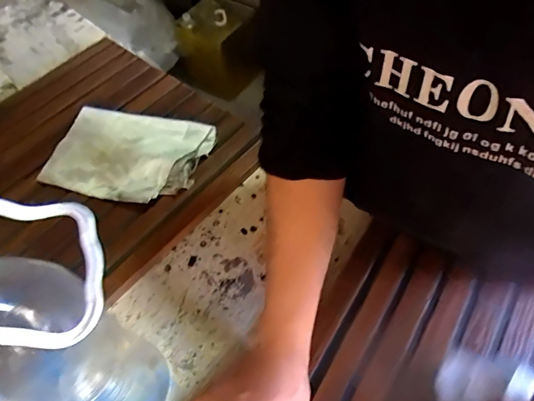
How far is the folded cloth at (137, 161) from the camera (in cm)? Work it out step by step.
Edges: (37, 180), (215, 129)
Physical size: about 23.7 cm
Apparent size = sqrt((215 - 37)^2 + (180 - 129)^2) = 185 px
Focal length: about 420 px
Distance from the camera = focal length * physical size / apparent size = 420 * 23.7 / 185 = 53.8 cm
